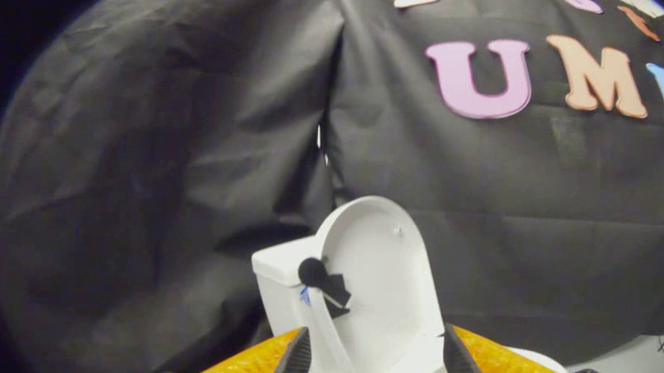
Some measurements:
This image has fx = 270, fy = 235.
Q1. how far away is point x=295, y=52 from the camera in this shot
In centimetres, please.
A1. About 73.6 cm from the camera.

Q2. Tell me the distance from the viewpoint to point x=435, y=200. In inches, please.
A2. 28.6 in from the camera.

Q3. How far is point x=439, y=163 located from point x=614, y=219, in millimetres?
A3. Estimated: 573 mm.

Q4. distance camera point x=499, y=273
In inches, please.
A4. Roughly 24.3 in from the viewpoint.

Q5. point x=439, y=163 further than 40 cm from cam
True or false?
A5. True.

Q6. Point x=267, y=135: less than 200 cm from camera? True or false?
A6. True.

